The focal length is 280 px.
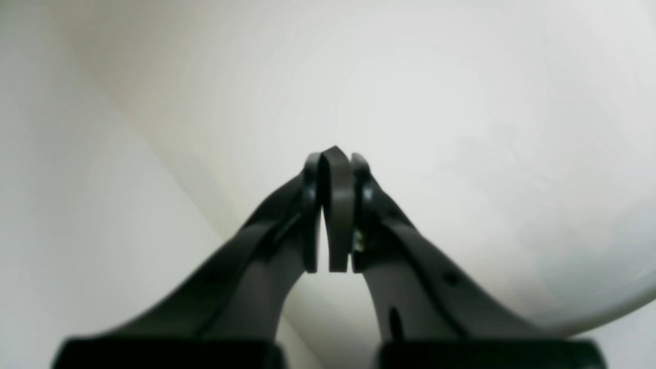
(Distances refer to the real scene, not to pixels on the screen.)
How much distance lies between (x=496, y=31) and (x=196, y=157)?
2.108 ft

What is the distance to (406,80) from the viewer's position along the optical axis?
19.64 inches

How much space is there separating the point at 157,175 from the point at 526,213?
0.80 metres

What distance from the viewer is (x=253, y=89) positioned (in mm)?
562

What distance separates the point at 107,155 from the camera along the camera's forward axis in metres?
0.58

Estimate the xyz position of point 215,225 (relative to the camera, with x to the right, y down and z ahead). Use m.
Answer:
(-0.298, 0.097, 0.704)

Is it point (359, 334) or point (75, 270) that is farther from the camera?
point (359, 334)

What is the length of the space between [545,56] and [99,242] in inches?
33.05

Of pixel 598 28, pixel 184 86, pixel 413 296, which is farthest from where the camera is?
pixel 184 86

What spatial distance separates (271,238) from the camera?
0.256 ft

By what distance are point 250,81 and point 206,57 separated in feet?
0.33

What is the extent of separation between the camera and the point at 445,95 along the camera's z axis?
0.49 m

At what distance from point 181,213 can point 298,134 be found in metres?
0.35

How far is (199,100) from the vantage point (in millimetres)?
594

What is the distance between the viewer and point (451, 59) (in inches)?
18.63

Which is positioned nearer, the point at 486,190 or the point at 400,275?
the point at 400,275

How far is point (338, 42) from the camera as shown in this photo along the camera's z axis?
1.646 ft

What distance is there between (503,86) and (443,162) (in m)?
0.16

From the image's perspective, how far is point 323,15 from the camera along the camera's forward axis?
1.620 feet

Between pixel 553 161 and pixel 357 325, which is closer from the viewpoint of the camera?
pixel 553 161

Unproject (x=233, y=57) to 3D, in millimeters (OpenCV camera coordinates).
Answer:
(-196, -257, 547)

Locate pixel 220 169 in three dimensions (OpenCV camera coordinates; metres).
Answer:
(-0.260, -0.042, 0.641)

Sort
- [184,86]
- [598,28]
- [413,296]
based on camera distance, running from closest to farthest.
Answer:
1. [413,296]
2. [598,28]
3. [184,86]
